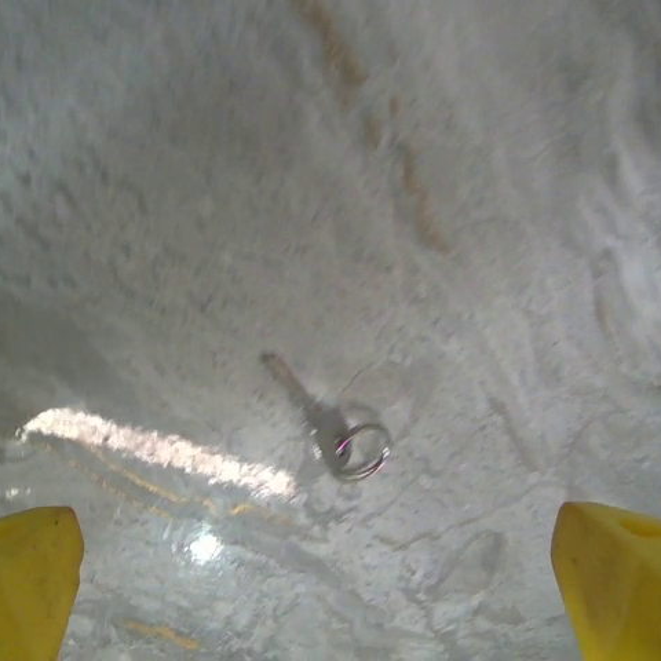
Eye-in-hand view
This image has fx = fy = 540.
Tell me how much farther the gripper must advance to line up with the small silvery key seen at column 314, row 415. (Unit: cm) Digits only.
6

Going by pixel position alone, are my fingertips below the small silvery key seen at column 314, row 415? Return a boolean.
True

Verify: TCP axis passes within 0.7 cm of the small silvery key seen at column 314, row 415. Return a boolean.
False

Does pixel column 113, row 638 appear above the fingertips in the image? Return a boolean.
False

